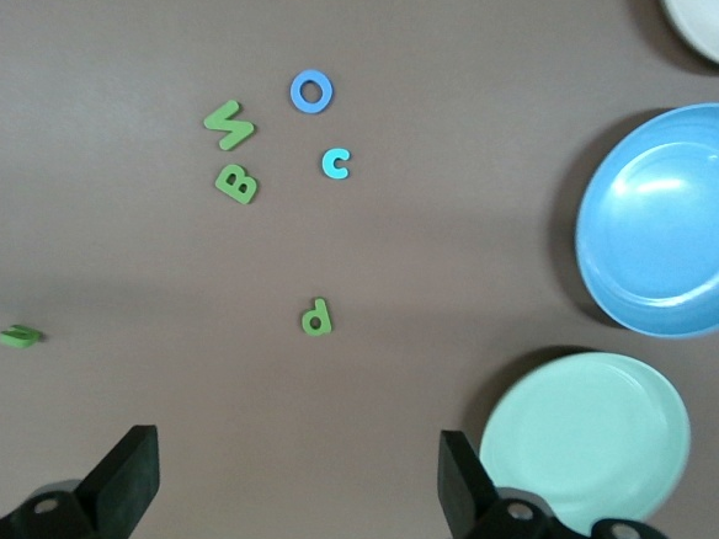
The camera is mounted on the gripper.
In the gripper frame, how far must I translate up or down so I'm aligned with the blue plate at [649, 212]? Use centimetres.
9.3cm up in the wrist view.
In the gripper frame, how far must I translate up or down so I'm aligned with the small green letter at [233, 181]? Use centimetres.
11.8cm up in the wrist view.
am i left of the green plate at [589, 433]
yes
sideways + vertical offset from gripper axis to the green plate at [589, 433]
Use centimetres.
It's 27.0cm to the right and 12.6cm down in the gripper's frame.
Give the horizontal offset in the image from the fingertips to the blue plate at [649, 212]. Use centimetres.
About 29.6cm to the right.
